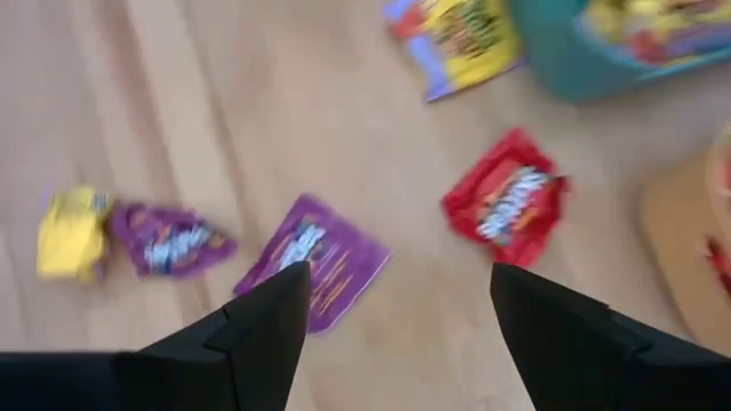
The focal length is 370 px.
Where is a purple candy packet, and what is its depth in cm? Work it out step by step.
Position in the image: (315, 239)
Opposite edges: (270, 241), (354, 301)
Span in the image = sqrt((354 - 270)^2 + (301 - 241)^2) = 103 px
Actual span ≈ 6.9 cm
Distance = focal length * actual span / span in the image = 370 * 6.9 / 103 = 24.8 cm
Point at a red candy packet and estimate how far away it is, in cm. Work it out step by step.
Position in the image: (500, 204)
Opposite edges: (478, 241), (552, 162)
Span in the image = sqrt((552 - 478)^2 + (241 - 162)^2) = 108 px
Actual span ≈ 7.1 cm
Distance = focal length * actual span / span in the image = 370 * 7.1 / 108 = 24.3 cm
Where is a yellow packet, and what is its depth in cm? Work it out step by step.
Position in the image: (72, 240)
Opposite edges: (67, 277), (79, 188)
Span in the image = sqrt((79 - 67)^2 + (277 - 188)^2) = 90 px
Actual span ≈ 6.1 cm
Distance = focal length * actual span / span in the image = 370 * 6.1 / 90 = 25.1 cm
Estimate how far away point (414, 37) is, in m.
0.254
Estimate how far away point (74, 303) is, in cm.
26.5
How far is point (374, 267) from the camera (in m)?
0.248
